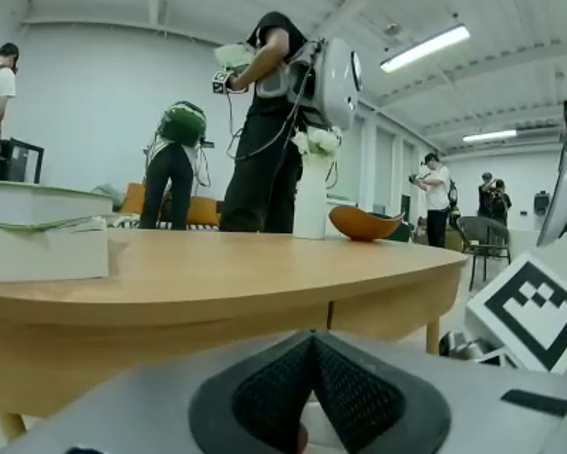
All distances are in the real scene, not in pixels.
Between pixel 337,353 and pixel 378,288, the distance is fifteen centimetres.
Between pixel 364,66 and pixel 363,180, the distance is one hundred ninety-seven centimetres.
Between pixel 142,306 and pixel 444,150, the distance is six hundred forty-four centimetres.
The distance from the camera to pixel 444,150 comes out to four hundred fifty-one centimetres.
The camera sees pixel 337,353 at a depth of eight centimetres.
